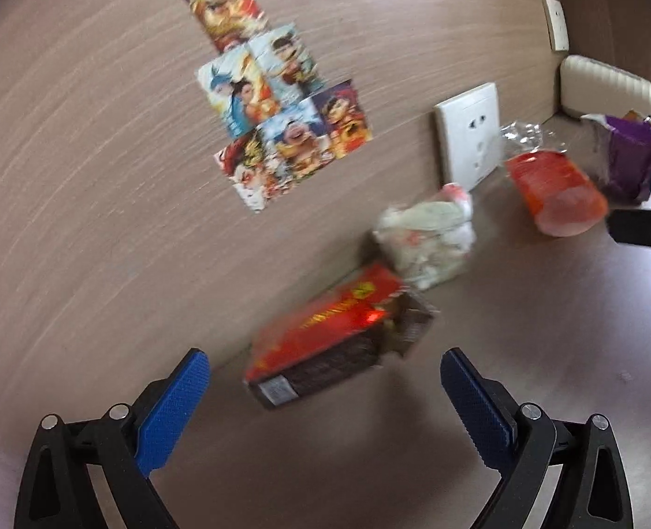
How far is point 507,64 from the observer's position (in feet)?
0.593

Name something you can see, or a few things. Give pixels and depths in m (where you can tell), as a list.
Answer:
- orange packet (554,192): 0.142 m
- wooden nightstand (554,383): 0.104 m
- crumpled white wrapper (429,238): 0.155 m
- purple snack bag (629,159)

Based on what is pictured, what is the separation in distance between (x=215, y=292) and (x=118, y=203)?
2.99 inches

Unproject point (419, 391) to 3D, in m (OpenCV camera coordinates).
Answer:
(0.049, 0.066, 0.134)

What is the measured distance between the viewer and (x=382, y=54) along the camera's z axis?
132 millimetres

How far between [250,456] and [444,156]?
239 mm

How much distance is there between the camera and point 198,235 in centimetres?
13.6

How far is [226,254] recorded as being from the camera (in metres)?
0.150

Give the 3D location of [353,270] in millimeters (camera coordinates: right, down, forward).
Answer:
(20, 4, 206)

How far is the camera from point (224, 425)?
0.154 meters

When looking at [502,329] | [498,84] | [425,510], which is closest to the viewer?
[425,510]

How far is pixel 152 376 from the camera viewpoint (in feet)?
0.521

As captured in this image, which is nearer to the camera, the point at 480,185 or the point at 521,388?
the point at 521,388

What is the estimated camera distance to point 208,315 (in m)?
0.162

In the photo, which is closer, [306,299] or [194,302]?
[194,302]

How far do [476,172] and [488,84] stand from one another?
82 mm

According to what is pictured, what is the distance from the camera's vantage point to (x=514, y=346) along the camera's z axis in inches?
5.04

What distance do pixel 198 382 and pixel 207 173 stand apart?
0.093 meters
